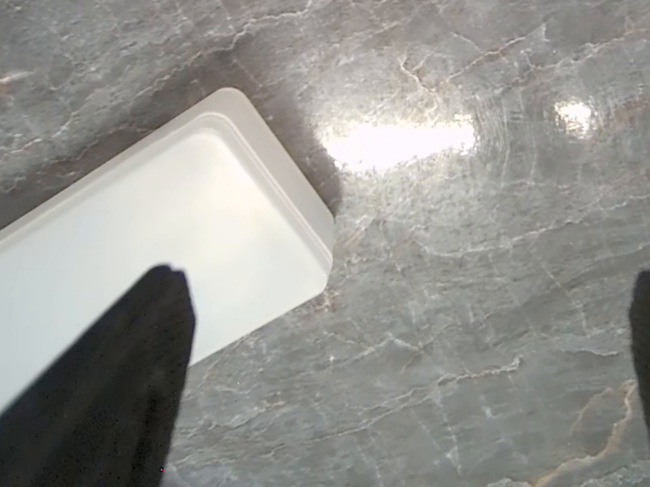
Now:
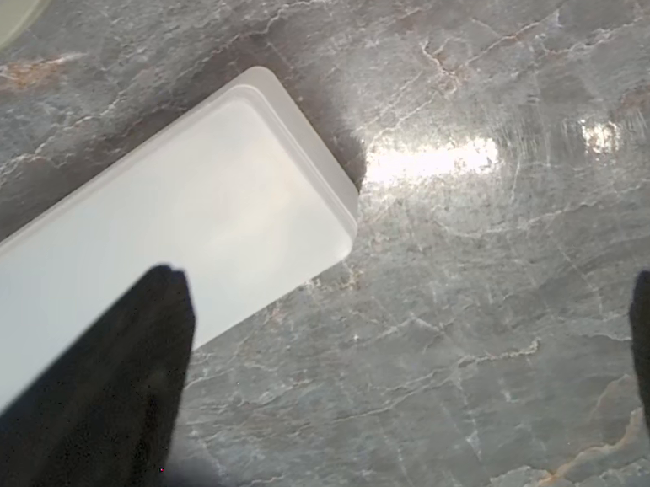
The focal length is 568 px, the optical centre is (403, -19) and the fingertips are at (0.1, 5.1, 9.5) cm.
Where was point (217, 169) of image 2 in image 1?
[180, 198]
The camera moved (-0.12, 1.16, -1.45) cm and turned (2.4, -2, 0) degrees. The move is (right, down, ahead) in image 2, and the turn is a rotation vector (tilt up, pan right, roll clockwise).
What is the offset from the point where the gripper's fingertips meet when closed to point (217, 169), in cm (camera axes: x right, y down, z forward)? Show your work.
Match in image 1: (180, 198)
Lens distortion: small
Corrected for the turn = (180, 198) rotated by (-2.4, 2, 0) degrees = (199, 223)
Parallax in y = 223 − 169 = 54 px
Pixels from centre = 223 − (-19) = 242 px
Depth = (focal length × move down − pixels from centre × move ahead) / parallax = (568 × 1.16 − 242 × (-1.45)) / 54 = (658.88 − (-350.9)) / 54 = 1009.78 / 54 = 18.7 cm
Right of the camera ≈ -6.1 cm
Down from the camera ≈ 5.8 cm
Offset = (right, down, depth) − fingertips = (-6.1, 5.8, 18.7) − (0.1, 5.1, 9.5) = (-6.2, 0.7, 9.2) cm
Would the fingertips close on that exact spot? no
